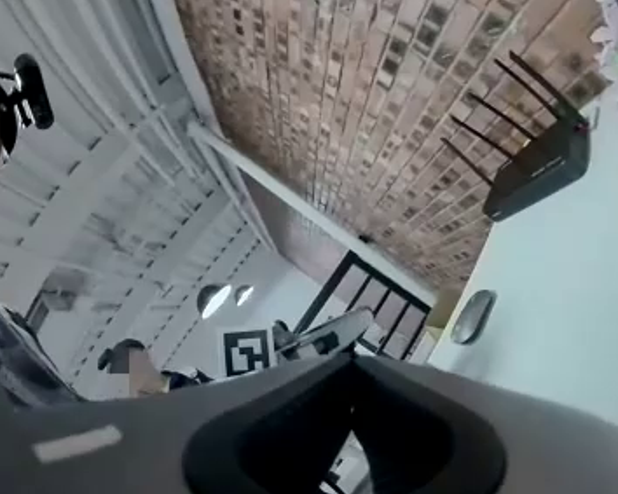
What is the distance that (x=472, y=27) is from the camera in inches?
15.11

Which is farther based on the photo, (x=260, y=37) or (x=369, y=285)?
(x=369, y=285)

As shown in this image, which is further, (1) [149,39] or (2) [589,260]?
(1) [149,39]

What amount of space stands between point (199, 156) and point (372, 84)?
225.2cm

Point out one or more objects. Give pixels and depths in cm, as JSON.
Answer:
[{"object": "mouse", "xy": [473, 318], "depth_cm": 36.3}]

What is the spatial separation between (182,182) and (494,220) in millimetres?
2935

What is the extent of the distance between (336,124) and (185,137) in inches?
67.79

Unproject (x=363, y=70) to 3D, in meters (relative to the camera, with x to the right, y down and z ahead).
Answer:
(0.155, -0.546, 0.699)

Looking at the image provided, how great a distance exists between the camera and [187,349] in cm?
452.3

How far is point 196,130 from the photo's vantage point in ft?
6.319

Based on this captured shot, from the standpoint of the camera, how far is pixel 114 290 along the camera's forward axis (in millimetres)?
3147

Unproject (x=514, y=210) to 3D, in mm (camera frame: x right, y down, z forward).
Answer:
(411, -69, 429)

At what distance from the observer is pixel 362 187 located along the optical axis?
4.373 ft

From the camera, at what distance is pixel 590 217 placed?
0.230 meters

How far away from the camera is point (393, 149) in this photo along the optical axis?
3.012ft

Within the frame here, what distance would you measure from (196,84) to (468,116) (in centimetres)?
176.5

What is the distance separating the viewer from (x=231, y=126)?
185.2 cm

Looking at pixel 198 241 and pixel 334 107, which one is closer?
pixel 334 107
